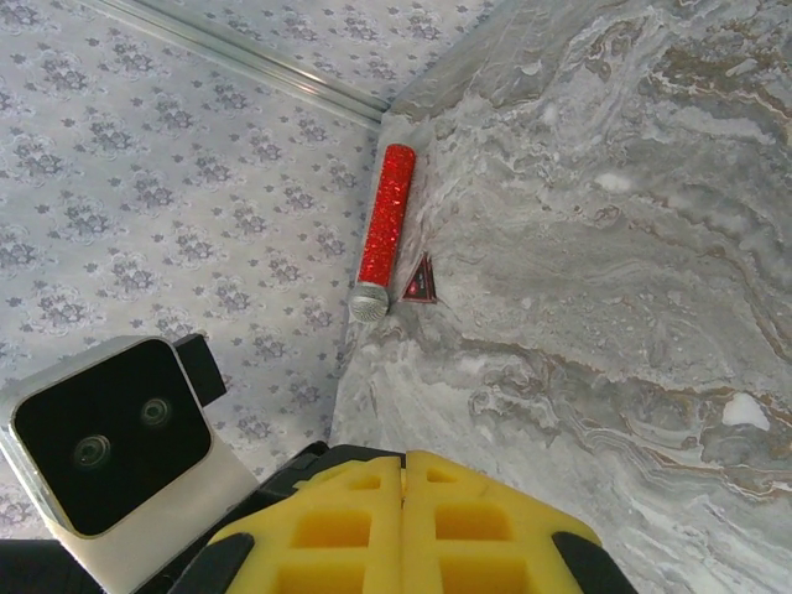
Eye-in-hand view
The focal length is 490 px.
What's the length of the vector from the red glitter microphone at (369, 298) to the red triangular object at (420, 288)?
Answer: 0.071 m
